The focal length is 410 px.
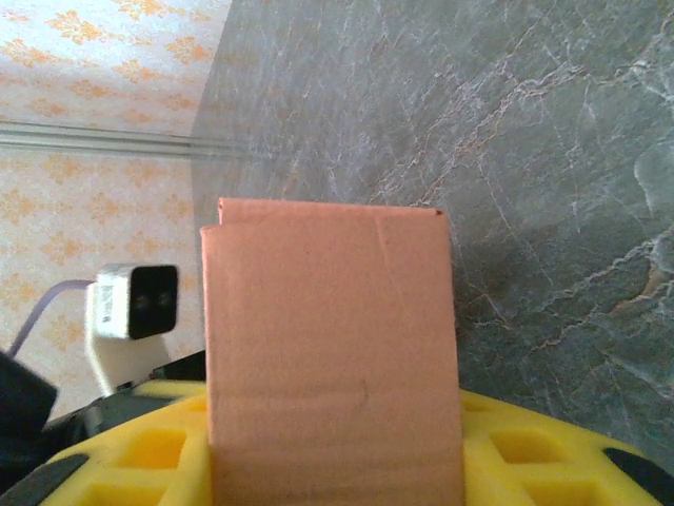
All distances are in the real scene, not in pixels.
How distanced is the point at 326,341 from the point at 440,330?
0.061ft

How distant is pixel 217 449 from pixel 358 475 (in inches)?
0.89

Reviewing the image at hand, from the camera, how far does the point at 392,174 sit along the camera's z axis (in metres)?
0.195

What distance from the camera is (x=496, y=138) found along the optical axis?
0.457ft

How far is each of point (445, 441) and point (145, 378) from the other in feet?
0.728

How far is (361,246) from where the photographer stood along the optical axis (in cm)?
6.8

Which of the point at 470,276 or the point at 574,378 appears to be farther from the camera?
the point at 470,276

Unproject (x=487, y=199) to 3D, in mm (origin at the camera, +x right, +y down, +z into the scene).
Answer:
(51, -17, 144)

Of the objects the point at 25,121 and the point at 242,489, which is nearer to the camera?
the point at 242,489

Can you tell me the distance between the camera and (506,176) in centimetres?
13.6

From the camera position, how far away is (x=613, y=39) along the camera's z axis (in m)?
0.105

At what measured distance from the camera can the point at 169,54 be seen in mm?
538

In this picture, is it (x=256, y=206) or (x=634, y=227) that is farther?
(x=634, y=227)

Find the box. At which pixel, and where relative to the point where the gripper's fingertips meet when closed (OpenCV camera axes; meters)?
(332,337), offset (-0.002, -0.021, -0.027)

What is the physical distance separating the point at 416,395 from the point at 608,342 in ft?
0.238

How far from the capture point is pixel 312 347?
66mm

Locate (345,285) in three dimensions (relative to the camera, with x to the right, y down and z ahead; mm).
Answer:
(1, 6, 67)

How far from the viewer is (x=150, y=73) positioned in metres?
0.577
